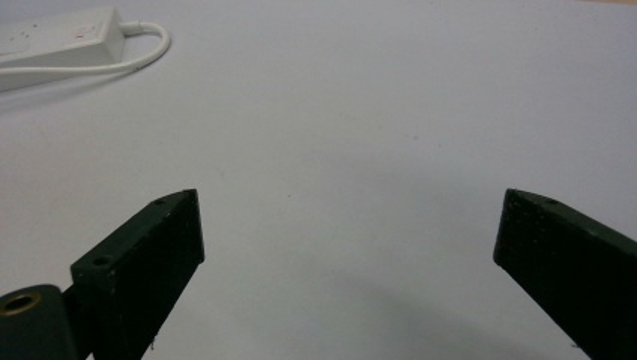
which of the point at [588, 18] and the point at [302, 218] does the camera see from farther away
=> The point at [588, 18]
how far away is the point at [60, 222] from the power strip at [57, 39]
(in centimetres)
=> Approximately 19.4 centimetres
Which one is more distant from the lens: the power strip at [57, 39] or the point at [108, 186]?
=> The power strip at [57, 39]
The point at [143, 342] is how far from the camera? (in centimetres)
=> Approximately 6.6 centimetres
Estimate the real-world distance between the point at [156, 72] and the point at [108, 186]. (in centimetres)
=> Approximately 12.7 centimetres
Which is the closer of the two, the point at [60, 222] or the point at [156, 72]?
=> The point at [60, 222]
